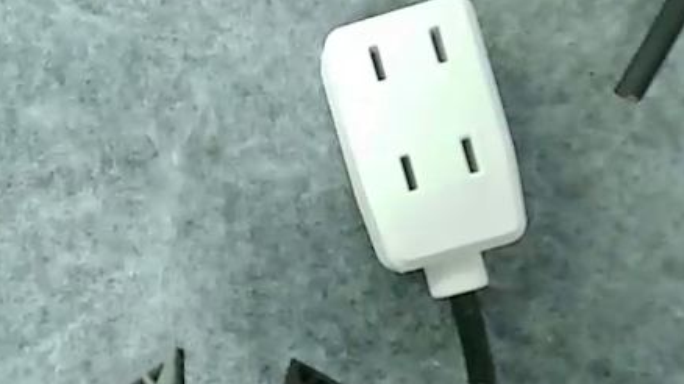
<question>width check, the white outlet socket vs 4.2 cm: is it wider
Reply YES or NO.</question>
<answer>NO.</answer>
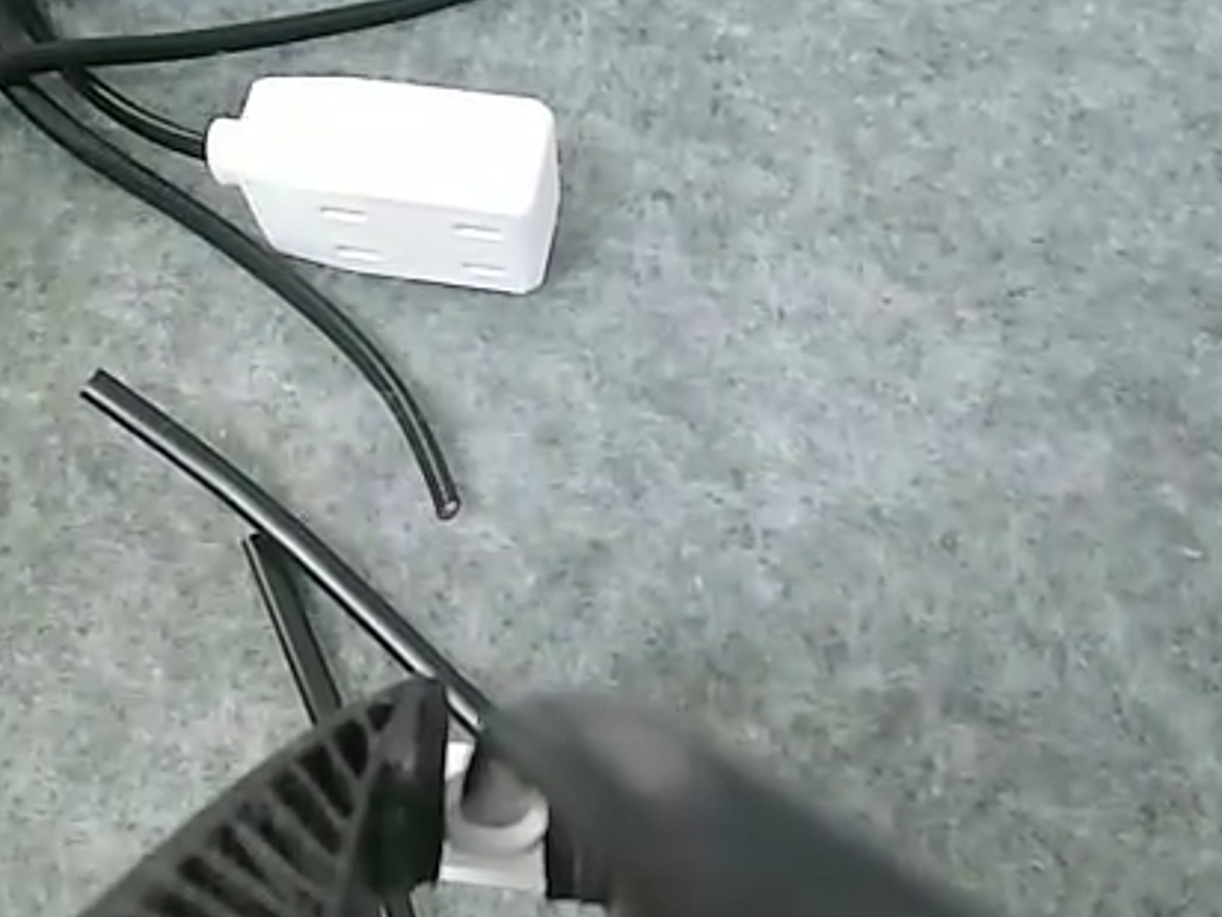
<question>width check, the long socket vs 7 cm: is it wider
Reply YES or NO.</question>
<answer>NO.</answer>
